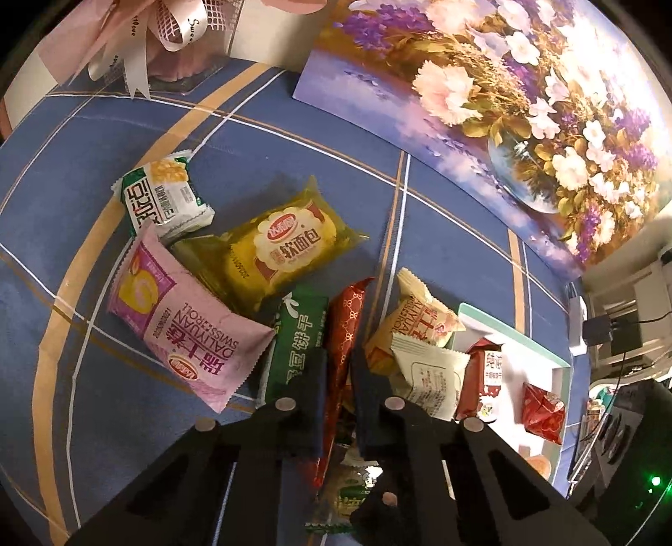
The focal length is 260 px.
Estimate how far from the lens the red packet at pixel x=346, y=331 is. (Unit: inches) No need to be exact. Number only. 5
Along the viewing direction, how far away is the spot at x=343, y=139 in inches? No need to be exact. Number only. 9
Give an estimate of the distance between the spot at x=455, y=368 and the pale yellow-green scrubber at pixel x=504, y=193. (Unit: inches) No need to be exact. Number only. not in the image
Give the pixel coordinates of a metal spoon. not visible
I want to know how far the spot at x=363, y=103 is from the camera. (Unit: inches) No need to be exact. Number only. 9
